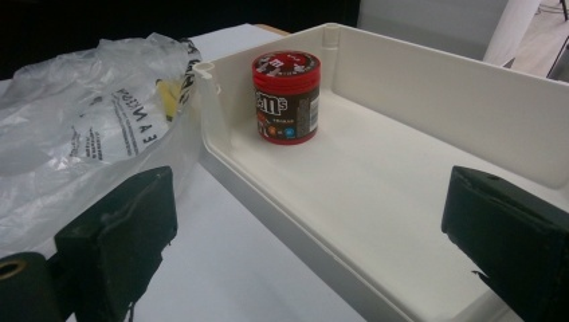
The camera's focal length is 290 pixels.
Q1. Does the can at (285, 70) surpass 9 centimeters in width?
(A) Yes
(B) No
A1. (B)

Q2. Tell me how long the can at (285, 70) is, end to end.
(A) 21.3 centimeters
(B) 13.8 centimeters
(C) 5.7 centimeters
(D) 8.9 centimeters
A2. (D)

